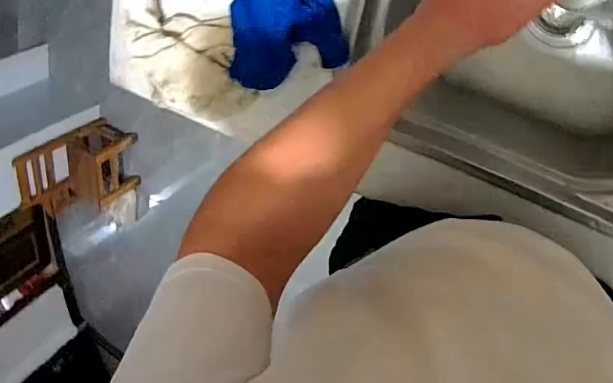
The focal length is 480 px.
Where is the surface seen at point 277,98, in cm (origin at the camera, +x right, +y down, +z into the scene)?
(-3.8, -11.7, 60.7)

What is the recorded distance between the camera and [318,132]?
317mm

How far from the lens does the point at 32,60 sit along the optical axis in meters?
1.729

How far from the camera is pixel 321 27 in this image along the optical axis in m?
0.523

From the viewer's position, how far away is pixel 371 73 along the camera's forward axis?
1.070 ft

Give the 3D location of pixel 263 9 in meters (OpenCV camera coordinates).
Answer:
(-0.053, -0.199, 0.503)

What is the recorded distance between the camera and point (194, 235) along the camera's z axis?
0.323 meters

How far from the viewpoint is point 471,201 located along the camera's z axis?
0.522 m

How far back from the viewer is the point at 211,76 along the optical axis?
1.992ft

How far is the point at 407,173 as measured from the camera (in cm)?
55.6

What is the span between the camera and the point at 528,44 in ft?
1.874
